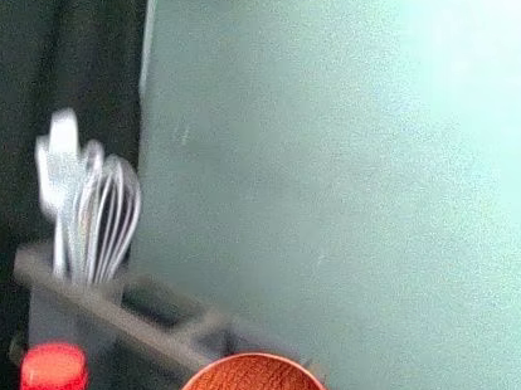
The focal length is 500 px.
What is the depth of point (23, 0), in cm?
81.2
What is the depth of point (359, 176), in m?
0.786
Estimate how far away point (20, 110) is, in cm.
88.5
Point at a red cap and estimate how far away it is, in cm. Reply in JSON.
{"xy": [52, 369], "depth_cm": 23.1}
